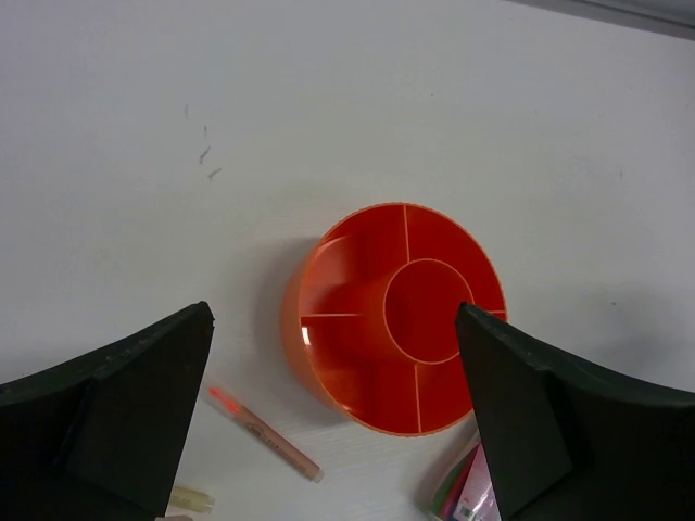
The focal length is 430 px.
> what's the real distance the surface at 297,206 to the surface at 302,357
142 mm
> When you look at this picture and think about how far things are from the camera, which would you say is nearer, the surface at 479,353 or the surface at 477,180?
The surface at 479,353
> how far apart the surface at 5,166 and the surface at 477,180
395 mm
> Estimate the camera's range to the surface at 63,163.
308 mm
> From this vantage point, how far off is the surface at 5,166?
296 mm
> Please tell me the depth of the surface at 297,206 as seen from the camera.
361 mm
